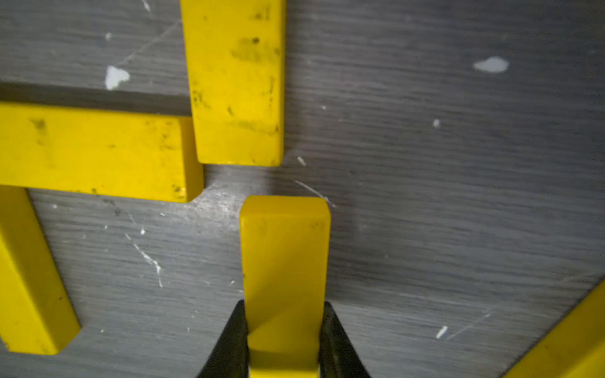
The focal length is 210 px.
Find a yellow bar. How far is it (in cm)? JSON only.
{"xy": [234, 30], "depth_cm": 6.2}
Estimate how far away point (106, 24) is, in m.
0.075
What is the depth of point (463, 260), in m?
0.093
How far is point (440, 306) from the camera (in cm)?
10.2
